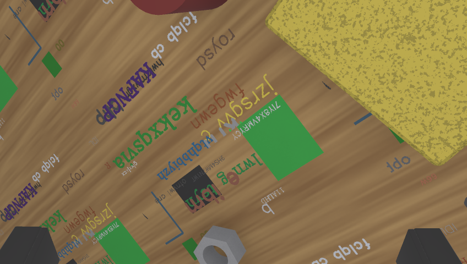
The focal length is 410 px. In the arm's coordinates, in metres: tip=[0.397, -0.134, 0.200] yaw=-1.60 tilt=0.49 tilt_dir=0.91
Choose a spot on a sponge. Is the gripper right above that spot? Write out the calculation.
Sponge: at (390, 62)
Where the gripper would land: (324, 114)
Offset right in the image ≈ 0.029 m
Offset up in the image ≈ 0.033 m
Image right, in the arm's axes = (cos(yaw), sin(yaw)) = (cos(-1.60), sin(-1.60)) = (-0.029, -1.000)
Image up, in the arm's axes = (-sin(yaw), cos(yaw)) = (1.000, -0.029)
Move = offset right × image right + offset up × image up = 0.029 × (-0.029, -1.000) + 0.033 × (1.000, -0.029) = (0.032, -0.030) m
New position = tip + move = (0.397, -0.134) + (0.032, -0.030) = (0.429, -0.164) m
Length of the move = √(0.032² + (-0.030)²) = 0.044 m
Lined up (within 0.02 m)? 0.044 ≥ 0.02, so no
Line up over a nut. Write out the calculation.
Nut: at (223, 241)
Where the gripper would land: (324, 114)
Offset right in the image ≈ -0.049 m
Offset up in the image ≈ -0.080 m
Image right, in the arm's axes = (cos(yaw), sin(yaw)) = (cos(-1.60), sin(-1.60)) = (-0.029, -1.000)
Image up, in the arm's axes = (-sin(yaw), cos(yaw)) = (1.000, -0.029)
Move = offset right × image right + offset up × image up = -0.049 × (-0.029, -1.000) + (-0.080) × (1.000, -0.029) = (-0.079, 0.051) m
New position = tip + move = (0.397, -0.134) + (-0.079, 0.051) = (0.318, -0.083) m
Length of the move = √((-0.079)² + 0.051²) = 0.094 m
Lined up already (within 0.02 m)? 0.094 ≥ 0.02, so no
